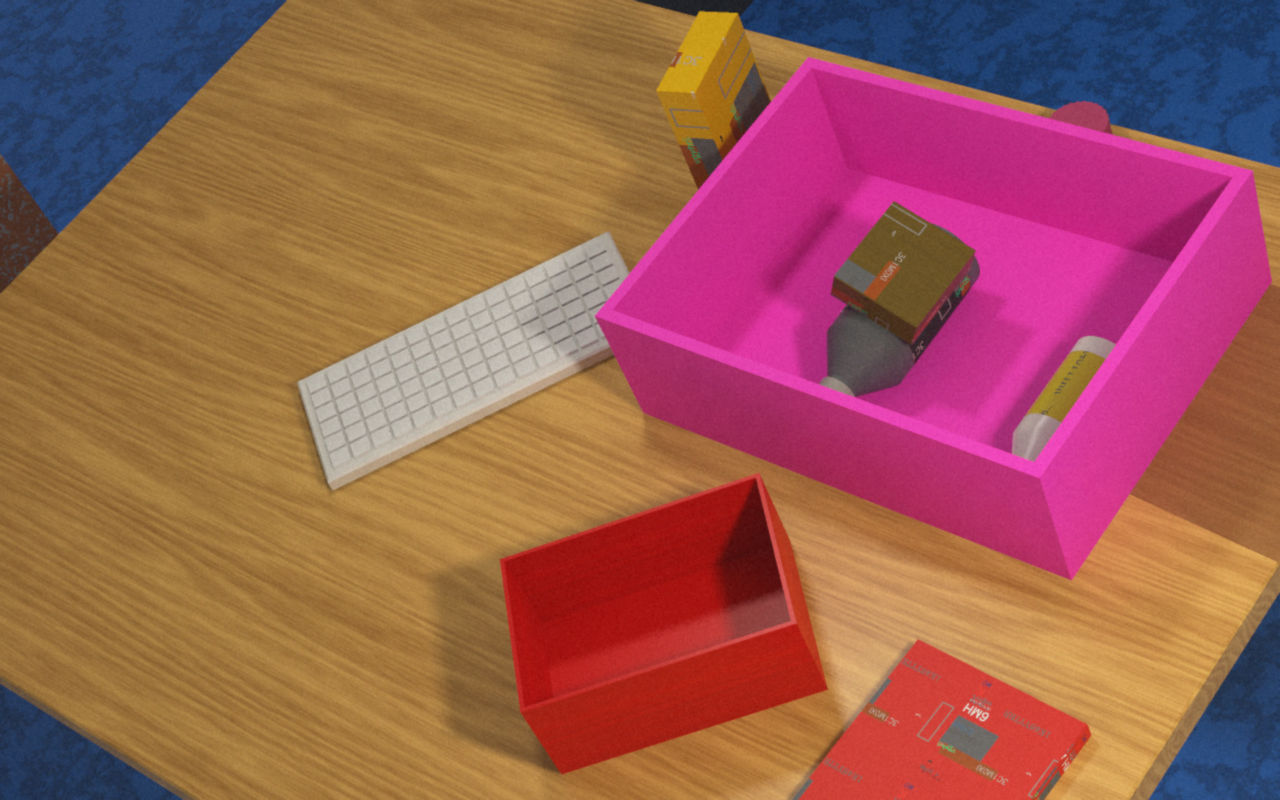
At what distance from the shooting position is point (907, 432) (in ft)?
5.226

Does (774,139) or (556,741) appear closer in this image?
(556,741)

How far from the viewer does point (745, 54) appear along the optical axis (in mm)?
1888

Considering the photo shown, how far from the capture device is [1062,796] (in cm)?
150.7

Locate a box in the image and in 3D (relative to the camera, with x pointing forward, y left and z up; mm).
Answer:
(902,272), at (1722, -198, 96)

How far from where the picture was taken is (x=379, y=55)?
2272mm

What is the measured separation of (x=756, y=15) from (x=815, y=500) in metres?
1.751

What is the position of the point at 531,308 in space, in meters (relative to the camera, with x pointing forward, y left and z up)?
(1.943, 0.092, 0.078)

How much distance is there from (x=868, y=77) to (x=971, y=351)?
9.51 inches

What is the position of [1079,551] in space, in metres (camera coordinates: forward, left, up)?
(1.608, -0.309, -0.107)

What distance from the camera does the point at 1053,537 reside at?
5.182 feet

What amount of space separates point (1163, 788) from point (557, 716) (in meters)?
0.981

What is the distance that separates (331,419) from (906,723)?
612 millimetres

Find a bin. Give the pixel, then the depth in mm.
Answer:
(657,616), 1706 mm

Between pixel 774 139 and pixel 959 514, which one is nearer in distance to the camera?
pixel 959 514

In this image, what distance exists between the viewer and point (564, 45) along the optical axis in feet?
7.176

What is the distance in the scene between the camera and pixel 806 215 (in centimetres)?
192.4

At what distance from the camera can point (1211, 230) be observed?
5.308ft

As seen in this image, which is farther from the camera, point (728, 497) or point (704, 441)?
point (704, 441)
